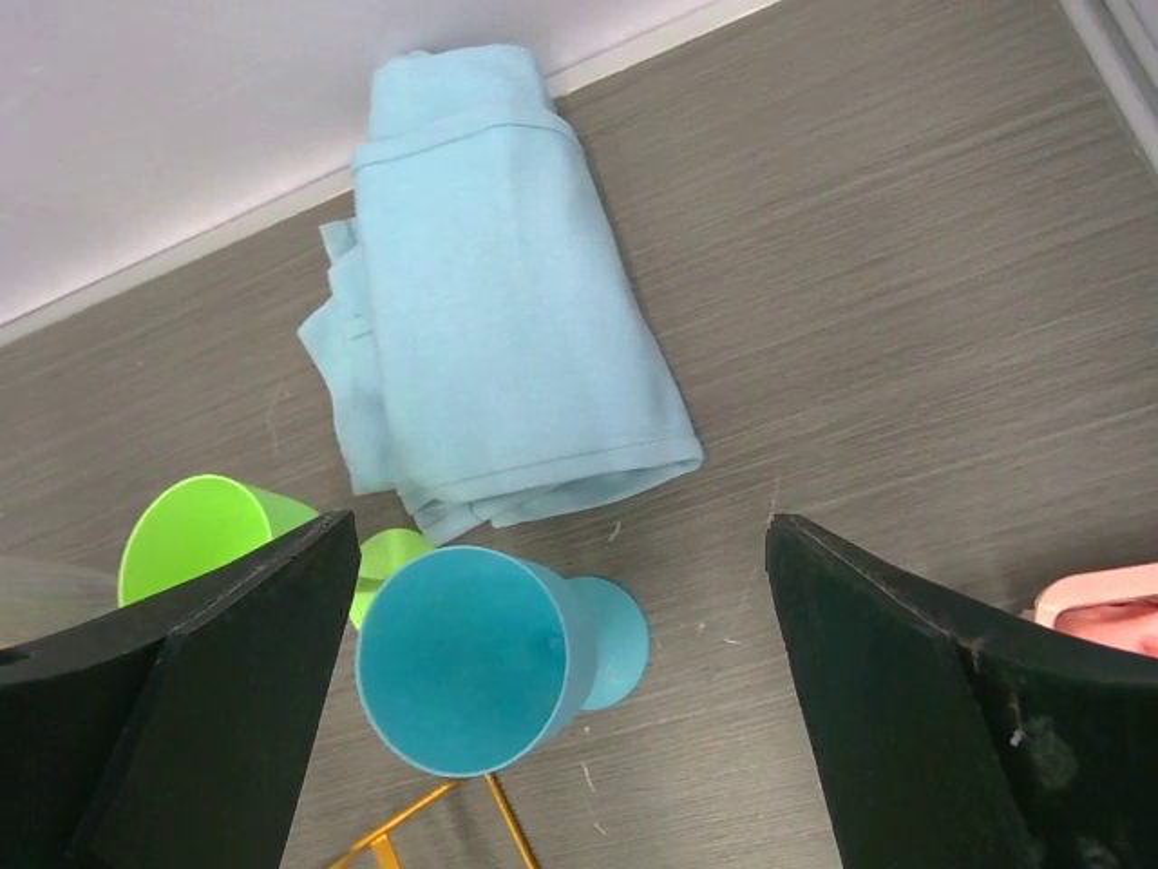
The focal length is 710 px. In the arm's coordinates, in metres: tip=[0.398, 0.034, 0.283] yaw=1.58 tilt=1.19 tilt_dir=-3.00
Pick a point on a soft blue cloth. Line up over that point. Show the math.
Soft blue cloth: at (484, 352)
Where the gripper would land: (716, 608)
Gap right in the picture ≈ -0.117 m
Gap up in the picture ≈ 0.144 m
Picture right, in the arm's axes = (cos(yaw), sin(yaw)) = (cos(1.58), sin(1.58)) = (-0.009, 1.000)
Picture up, in the arm's axes = (-sin(yaw), cos(yaw)) = (-1.000, -0.009)
Move = gap right × picture right + gap up × picture up = -0.117 × (-0.009, 1.000) + 0.144 × (-1.000, -0.009) = (-0.143, -0.118) m
Target = tip + move = (0.398, 0.034) + (-0.143, -0.118) = (0.255, -0.084) m
Length of the move = √((-0.143)² + (-0.118)²) = 0.185 m
Already lined up (within 0.02 m)? 0.185 ≥ 0.02, so no
